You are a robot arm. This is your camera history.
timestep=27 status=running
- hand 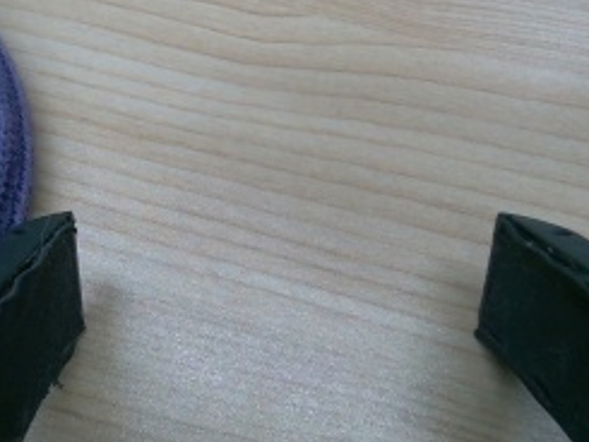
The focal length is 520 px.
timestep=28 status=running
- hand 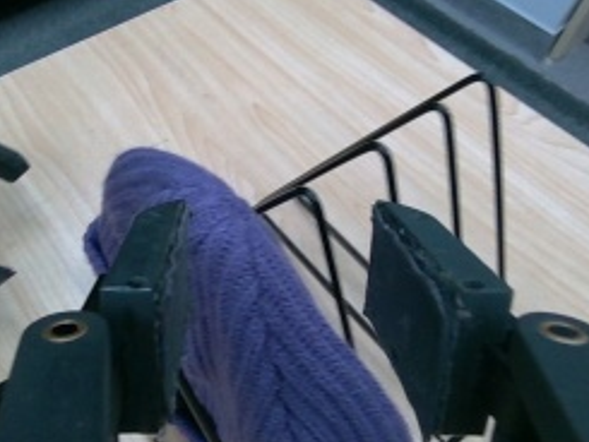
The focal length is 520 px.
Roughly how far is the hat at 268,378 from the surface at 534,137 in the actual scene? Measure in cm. approx. 37.1 cm
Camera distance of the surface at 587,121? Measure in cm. approx. 131.4 cm
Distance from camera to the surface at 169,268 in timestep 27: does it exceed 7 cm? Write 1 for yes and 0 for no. 1
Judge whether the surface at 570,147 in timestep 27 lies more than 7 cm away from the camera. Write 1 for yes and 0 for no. 1
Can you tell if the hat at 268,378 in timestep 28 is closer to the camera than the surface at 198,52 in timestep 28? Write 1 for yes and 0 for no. 1
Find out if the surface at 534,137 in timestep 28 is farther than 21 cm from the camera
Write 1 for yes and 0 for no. 1
